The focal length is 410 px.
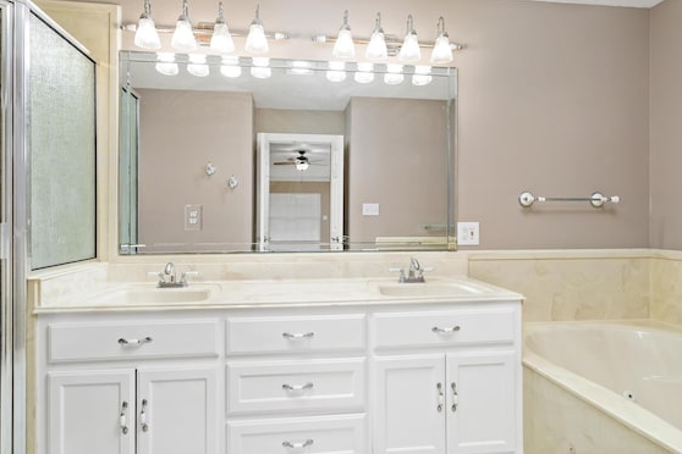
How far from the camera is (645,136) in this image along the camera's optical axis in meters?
2.36

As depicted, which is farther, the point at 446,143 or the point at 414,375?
the point at 446,143

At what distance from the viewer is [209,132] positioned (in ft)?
6.75

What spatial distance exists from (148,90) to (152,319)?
3.84ft

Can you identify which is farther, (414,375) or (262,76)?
(262,76)

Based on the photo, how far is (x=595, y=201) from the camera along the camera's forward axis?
2304 millimetres

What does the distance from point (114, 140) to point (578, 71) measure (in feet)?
8.20

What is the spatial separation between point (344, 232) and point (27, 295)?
137 centimetres

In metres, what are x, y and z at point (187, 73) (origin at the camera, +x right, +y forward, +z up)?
(-0.78, 2.05, 0.77)

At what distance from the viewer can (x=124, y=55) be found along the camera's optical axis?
200 centimetres

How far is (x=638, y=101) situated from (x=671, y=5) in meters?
0.50

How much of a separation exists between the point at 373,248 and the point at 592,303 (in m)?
1.27

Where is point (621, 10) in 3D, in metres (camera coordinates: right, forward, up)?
(1.57, 2.34, 1.22)

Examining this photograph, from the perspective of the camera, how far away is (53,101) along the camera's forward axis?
1.65 m

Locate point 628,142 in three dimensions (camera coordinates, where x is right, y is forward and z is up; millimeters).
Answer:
(1618, 2343, 477)

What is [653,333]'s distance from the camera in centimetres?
208

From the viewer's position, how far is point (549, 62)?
2296 mm

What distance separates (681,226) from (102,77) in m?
3.04

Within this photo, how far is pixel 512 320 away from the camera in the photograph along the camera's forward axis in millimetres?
1742

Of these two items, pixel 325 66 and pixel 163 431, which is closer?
pixel 163 431

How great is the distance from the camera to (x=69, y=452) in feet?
4.78
